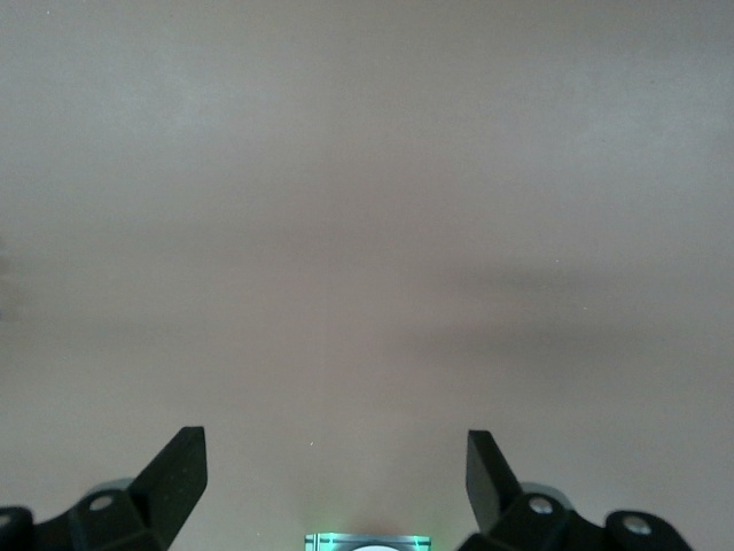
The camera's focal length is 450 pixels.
Query: What is the distance between point (111, 463) and point (204, 235), measured point to point? I need it in millimetres. Just the number.
Result: 372
Query: Work out how far point (407, 108) is from the camera's viewpoint. I need it in millimetres. Just the number.
Result: 531
Query: How far is it from point (629, 218) over to point (596, 465)? I need it in millimetres. Just the number.
Result: 367
Query: Tell me the distance between the camera and point (349, 281). I need it in millimetres. Just the number.
Result: 581
Query: If I'm looking through this camera, how far away is point (111, 463)? I need it in millimetres. Just the number.
Result: 640
Query: Tell me how far into the scene point (471, 302) sits, measured from the camera. I need it in millimetres. Just the number.
Result: 592
